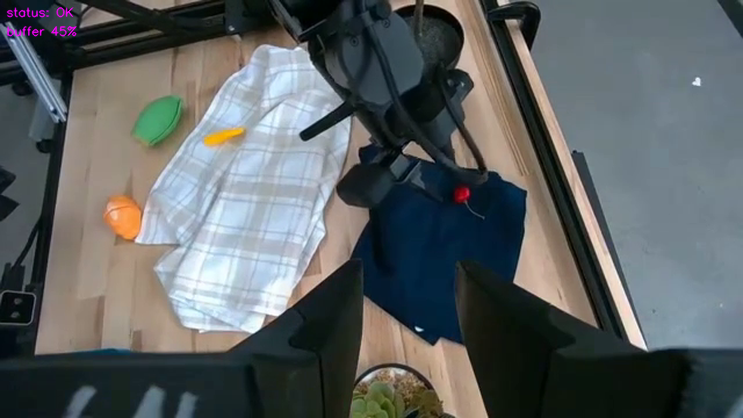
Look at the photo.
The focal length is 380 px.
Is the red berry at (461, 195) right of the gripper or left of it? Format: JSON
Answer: {"estimate": "right"}
